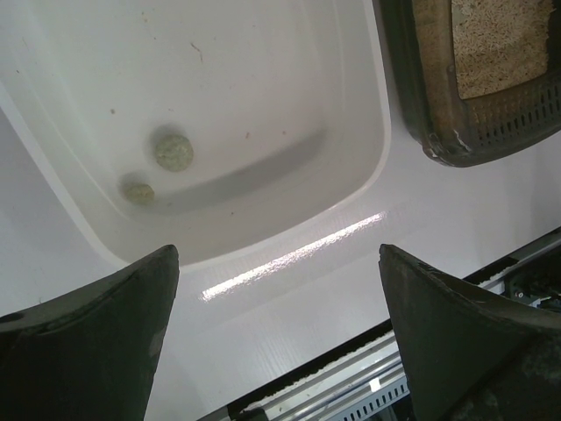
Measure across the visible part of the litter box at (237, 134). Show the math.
Actual size ≈ 28.6 cm
Opposite edges: (18, 134), (389, 134)
Size in pixels = 389 - 18 = 371 px
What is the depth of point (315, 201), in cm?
32.9
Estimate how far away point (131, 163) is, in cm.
32.0
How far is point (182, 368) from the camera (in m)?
0.396
